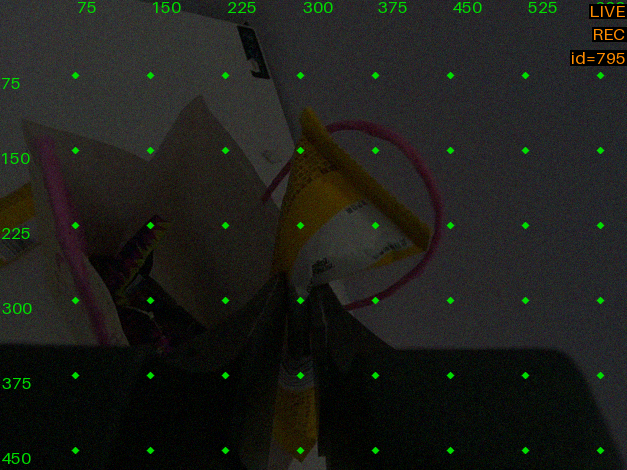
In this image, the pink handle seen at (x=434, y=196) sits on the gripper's right.
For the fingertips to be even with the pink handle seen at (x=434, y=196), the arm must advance 230 mm.
